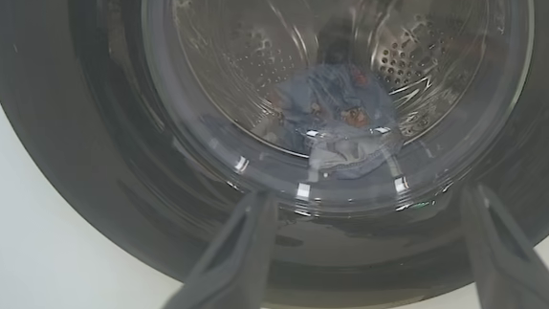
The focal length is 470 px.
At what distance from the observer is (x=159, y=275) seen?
0.48m

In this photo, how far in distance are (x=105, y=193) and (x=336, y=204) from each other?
19.4cm

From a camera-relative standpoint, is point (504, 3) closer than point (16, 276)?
Yes

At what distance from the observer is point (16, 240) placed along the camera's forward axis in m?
0.47

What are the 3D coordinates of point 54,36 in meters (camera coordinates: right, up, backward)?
(-0.142, 0.079, -0.346)

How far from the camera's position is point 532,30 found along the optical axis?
32.5 cm

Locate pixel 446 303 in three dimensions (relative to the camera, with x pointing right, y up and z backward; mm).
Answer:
(189, -168, -490)

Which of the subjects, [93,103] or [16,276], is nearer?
[93,103]

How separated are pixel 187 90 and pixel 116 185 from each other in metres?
0.09

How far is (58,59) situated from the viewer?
1.163 ft

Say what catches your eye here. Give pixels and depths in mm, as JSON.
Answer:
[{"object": "clothes", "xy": [334, 117], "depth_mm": 530}]

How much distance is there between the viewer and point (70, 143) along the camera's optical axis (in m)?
0.38

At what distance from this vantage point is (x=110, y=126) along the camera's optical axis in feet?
1.26

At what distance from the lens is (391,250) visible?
16.87 inches

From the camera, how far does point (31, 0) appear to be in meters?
0.33

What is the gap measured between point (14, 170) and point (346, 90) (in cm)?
32.0

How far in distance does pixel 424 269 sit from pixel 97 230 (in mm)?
288
